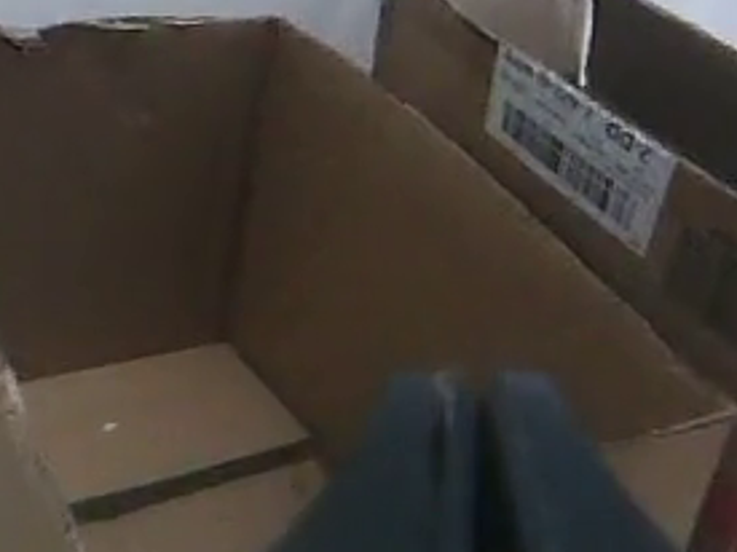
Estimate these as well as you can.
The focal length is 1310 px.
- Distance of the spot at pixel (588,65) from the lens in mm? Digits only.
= 703
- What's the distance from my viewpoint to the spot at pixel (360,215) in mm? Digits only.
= 600
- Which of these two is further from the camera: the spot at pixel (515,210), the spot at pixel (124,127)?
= spot at pixel (124,127)
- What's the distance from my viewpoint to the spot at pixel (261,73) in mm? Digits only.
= 645
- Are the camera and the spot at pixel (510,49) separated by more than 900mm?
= No.
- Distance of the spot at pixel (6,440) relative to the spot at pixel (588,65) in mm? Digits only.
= 427
